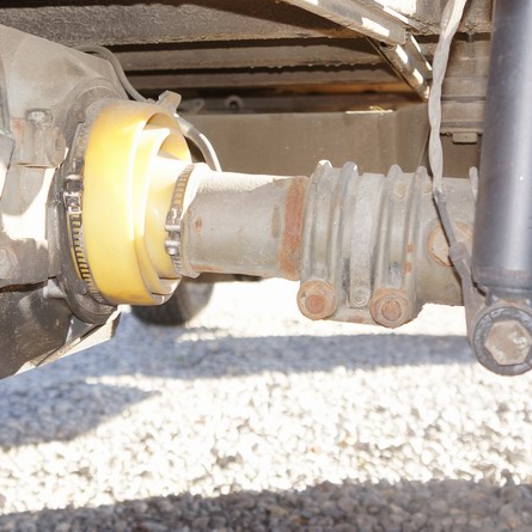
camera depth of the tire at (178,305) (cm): 315
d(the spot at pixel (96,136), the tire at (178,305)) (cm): 154
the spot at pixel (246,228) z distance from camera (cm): 163
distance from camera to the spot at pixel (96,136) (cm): 164
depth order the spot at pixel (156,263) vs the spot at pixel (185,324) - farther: spot at pixel (185,324)
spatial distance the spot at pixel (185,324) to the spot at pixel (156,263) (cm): 158
